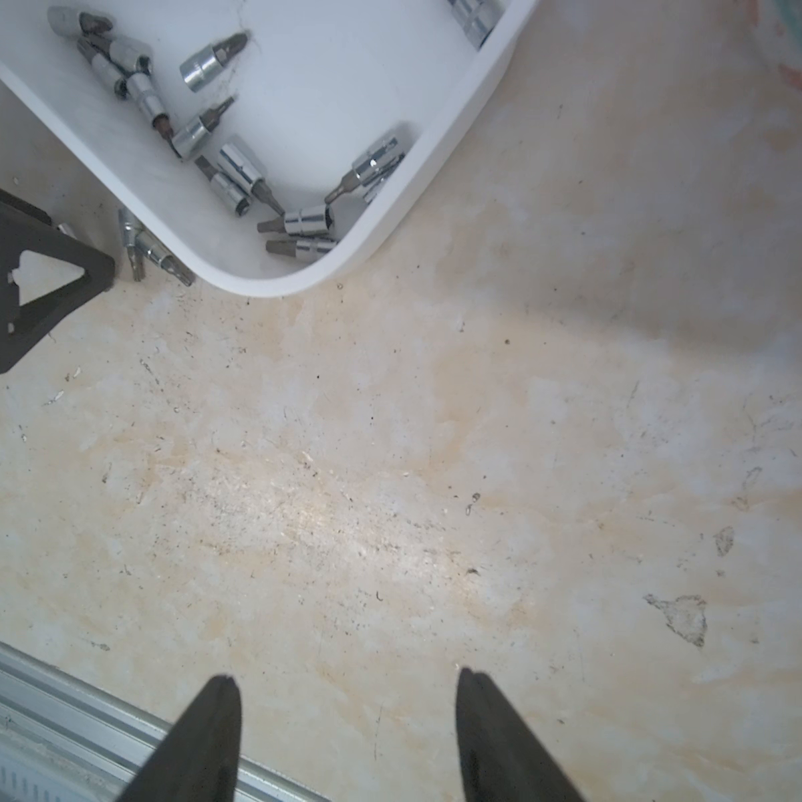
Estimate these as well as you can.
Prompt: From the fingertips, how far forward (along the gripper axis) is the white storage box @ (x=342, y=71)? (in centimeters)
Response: Roughly 17.9 cm

